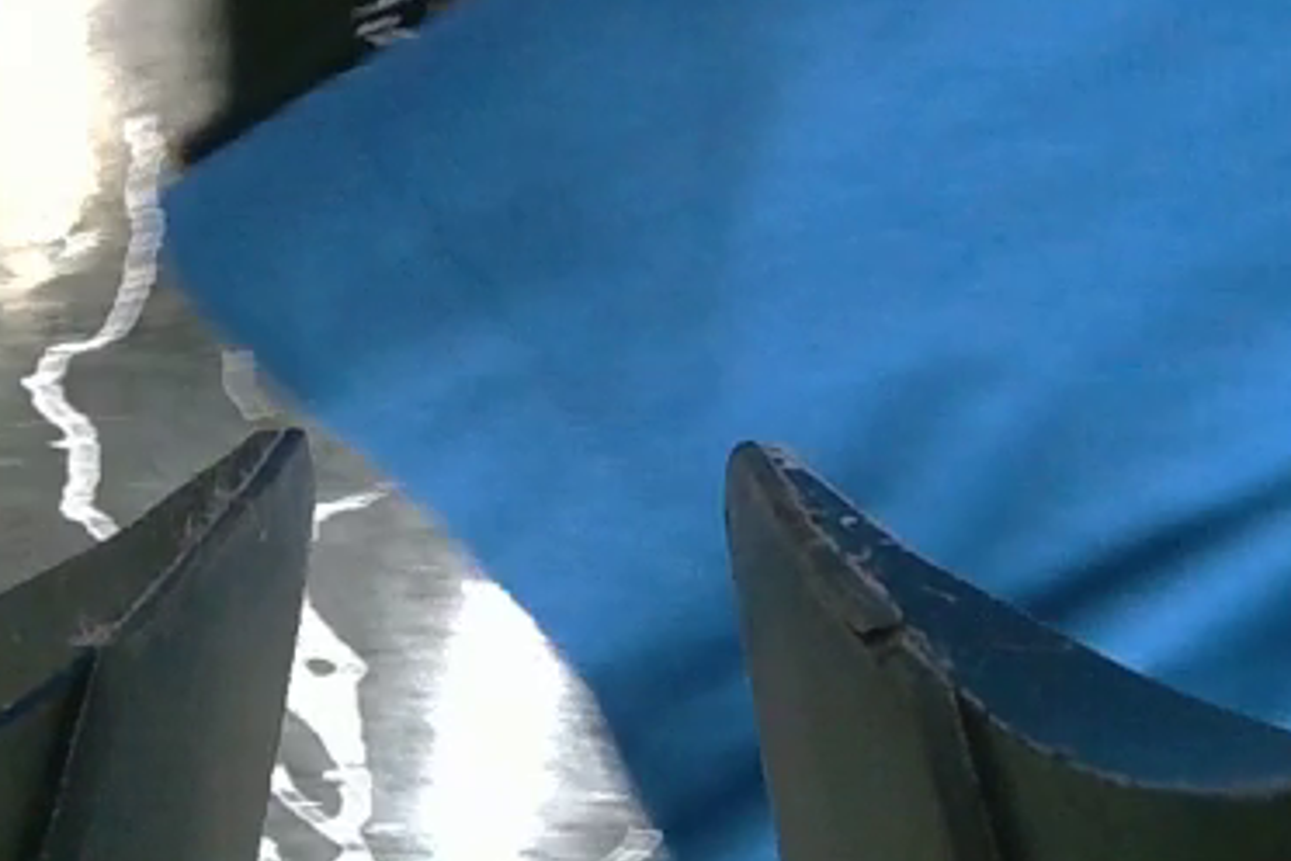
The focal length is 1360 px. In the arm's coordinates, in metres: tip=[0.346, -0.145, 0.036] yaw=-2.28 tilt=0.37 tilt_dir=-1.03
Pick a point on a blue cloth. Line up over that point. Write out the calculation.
Blue cloth: at (1091, 130)
Where the gripper would land: (499, 368)
Offset right in the picture ≈ 0.070 m
Offset up in the picture ≈ 0.031 m
Picture right, in the arm's axes = (cos(yaw), sin(yaw)) = (cos(-2.28), sin(-2.28)) = (-0.651, -0.759)
Picture up, in the arm's axes = (-sin(yaw), cos(yaw)) = (0.759, -0.651)
Move = offset right × picture right + offset up × picture up = 0.070 × (-0.651, -0.759) + 0.031 × (0.759, -0.651) = (-0.022, -0.073) m
Goal = tip + move = (0.346, -0.145) + (-0.022, -0.073) = (0.324, -0.218) m
Distance to move = √((-0.022)² + (-0.073)²) = 0.076 m
Lined up already (within 0.02 m)? 0.076 ≥ 0.02, so no
